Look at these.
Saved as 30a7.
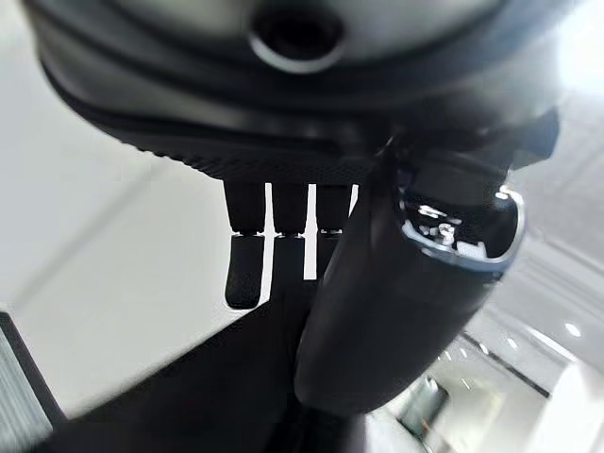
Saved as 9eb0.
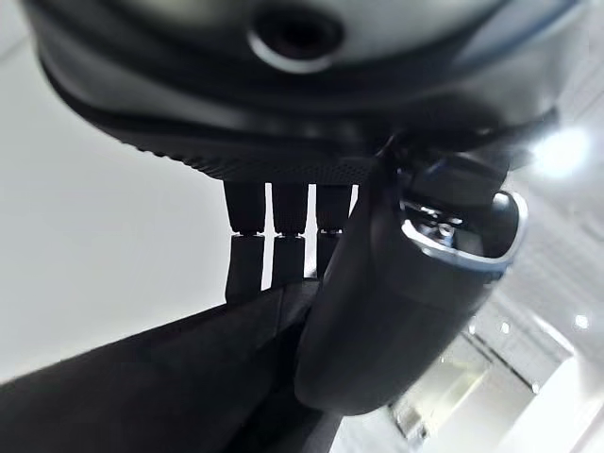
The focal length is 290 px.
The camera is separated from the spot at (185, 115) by 5.5 cm.
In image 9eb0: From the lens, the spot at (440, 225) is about 5.6 cm away.
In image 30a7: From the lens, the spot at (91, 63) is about 5.0 cm away.
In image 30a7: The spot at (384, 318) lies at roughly 5.9 cm from the camera.
